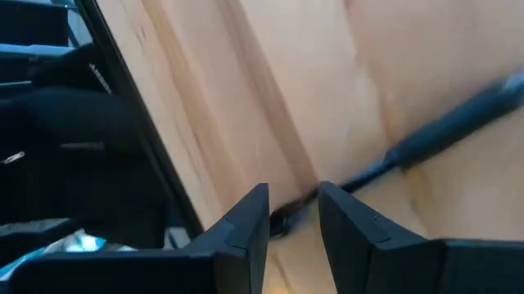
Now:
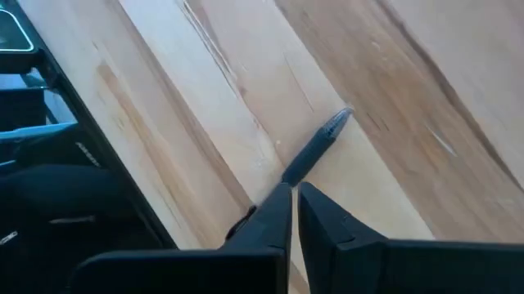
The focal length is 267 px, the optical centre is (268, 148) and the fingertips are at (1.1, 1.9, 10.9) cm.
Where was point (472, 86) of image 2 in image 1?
out of view
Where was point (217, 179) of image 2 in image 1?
[269, 132]
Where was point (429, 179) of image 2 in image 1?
out of view
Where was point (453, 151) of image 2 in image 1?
out of view
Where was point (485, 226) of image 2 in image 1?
out of view
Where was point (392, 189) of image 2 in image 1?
out of view
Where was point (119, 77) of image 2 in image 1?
out of view
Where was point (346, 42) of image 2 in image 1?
out of view
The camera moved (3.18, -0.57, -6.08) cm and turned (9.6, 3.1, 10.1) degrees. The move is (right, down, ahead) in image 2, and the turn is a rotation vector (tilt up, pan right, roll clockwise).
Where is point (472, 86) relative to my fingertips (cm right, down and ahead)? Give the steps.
Match in image 1: out of view, so can't triangulate
Estimated depth ≈ 11.6 cm
Right of the camera = (x − centre x) × depth ÷ focal length = (472 − 268) × 11.6 ÷ 267 = 8.9 cm
Down from the camera = (y − centre y) × depth ÷ focal length = (86 − 148) × 11.6 ÷ 267 = -2.7 cm
Offset = (right, down, depth) − fingertips = (8.9, -2.7, 11.6) − (1.1, 1.9, 10.9) = (7.8, -4.6, 0.7) cm
Between the fingers? no
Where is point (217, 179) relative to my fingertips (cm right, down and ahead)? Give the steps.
Match in image 1: (269, 132)
Lens distortion: small
With the camera's turn undone = (269, 132) rotated by (-9.6, -3.1, -10.1) degrees = (256, 178)
Disparity in x = 256 − 217 = 39 px
Pixels from centre = 256 − 268 = -12 px
Depth = (focal length × move right − pixels from centre × move ahead) ÷ disparity = (267 × 3.18 − (-12) × (-6.08)) ÷ 39 = (849.06 − 72.96) ÷ 39 = 776.1 ÷ 39 = 19.9 cm
Right of the camera = (x − centre x) × depth ÷ focal length = (217 − 268) × 19.9 ÷ 267 = -3.8 cm
Down from the camera = (y − centre y) × depth ÷ focal length = (179 − 148) × 19.9 ÷ 267 = 2.3 cm
Offset = (right, down, depth) − fingertips = (-3.8, 2.3, 19.9) − (1.1, 1.9, 10.9) = (-4.9, 0.4, 9.0) cm
Between the fingers? no
